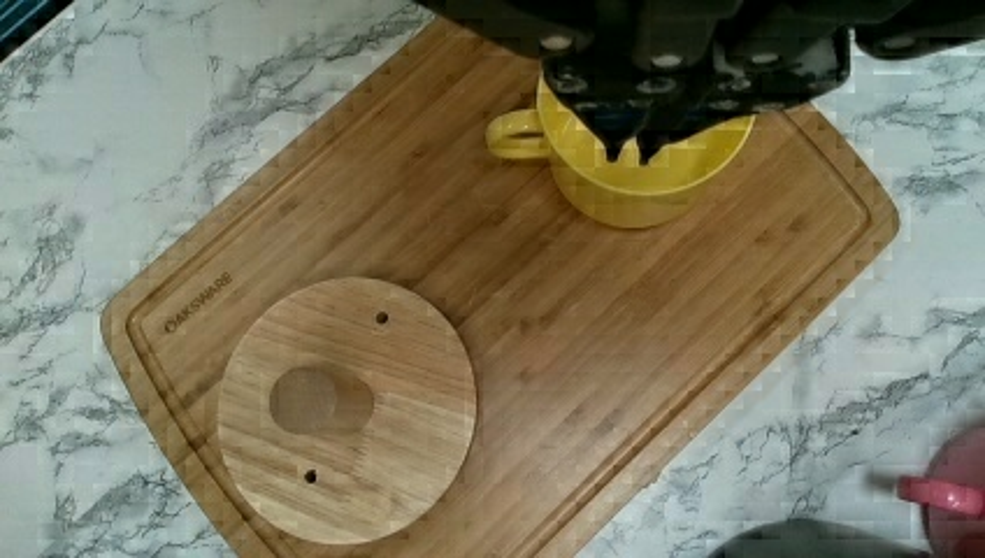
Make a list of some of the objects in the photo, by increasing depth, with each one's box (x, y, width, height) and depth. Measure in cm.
round wooden lid: [218, 279, 258, 265]; 34.3 cm
yellow mug: [486, 79, 269, 149]; 35.0 cm
wooden cutting board: [102, 23, 795, 535]; 40.7 cm

